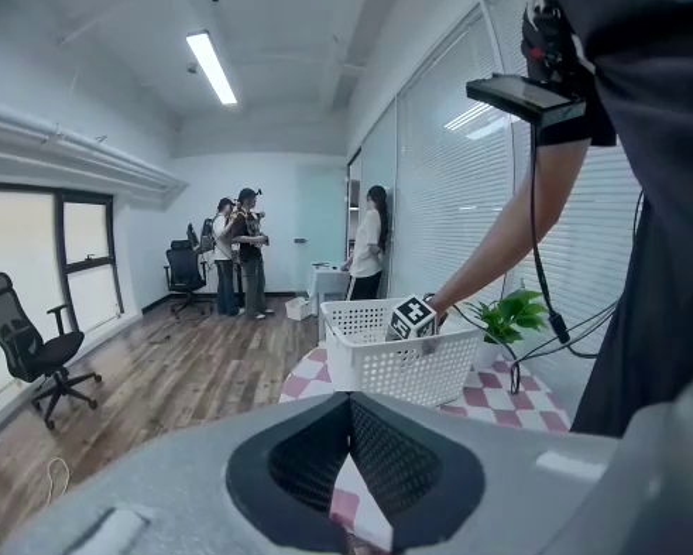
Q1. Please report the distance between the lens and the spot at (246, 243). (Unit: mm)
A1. About 2677mm.

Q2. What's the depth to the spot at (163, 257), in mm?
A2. About 3100mm.

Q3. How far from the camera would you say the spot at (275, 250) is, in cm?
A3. About 368.0cm.

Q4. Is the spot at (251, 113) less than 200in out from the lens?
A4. Yes.

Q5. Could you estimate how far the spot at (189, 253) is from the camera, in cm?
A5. About 291.8cm.

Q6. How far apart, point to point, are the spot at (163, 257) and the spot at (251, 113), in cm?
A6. About 297.4cm.

